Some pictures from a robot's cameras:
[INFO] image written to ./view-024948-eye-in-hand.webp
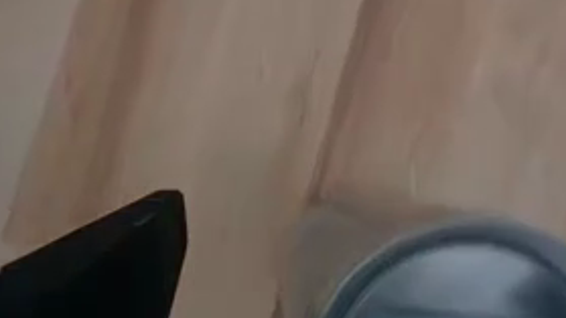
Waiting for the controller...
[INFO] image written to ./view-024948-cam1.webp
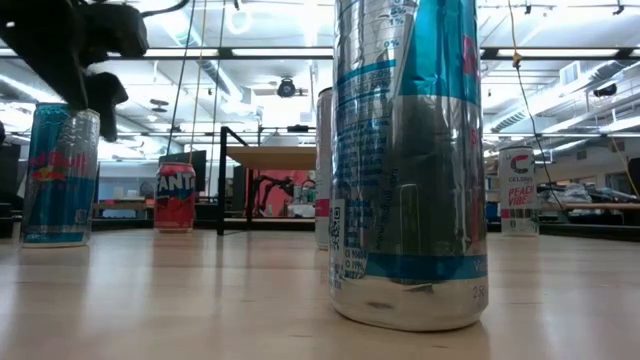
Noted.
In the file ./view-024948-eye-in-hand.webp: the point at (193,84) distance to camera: 23.0 cm
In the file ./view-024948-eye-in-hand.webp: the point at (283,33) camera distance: 23.2 cm
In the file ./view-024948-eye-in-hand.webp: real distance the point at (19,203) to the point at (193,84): 6.9 cm
